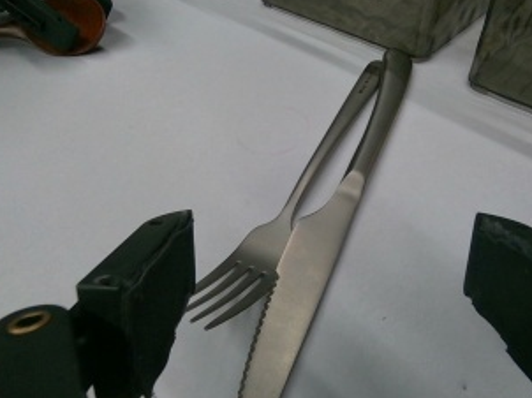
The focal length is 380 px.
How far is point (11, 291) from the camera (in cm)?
15.9
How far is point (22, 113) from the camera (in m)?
0.239
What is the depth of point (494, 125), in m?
0.192
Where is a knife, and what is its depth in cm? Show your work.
Position in the image: (307, 265)
Opposite edges: (296, 224), (342, 243)
Span in the image = √((342 - 296)² + (243 - 224)²) = 50 px
True span ≈ 2.1 cm
Depth = focal length · true span / span in the image = 380 · 2.1 / 50 = 16.0 cm
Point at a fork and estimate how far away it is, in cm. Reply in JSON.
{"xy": [247, 270], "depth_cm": 15.3}
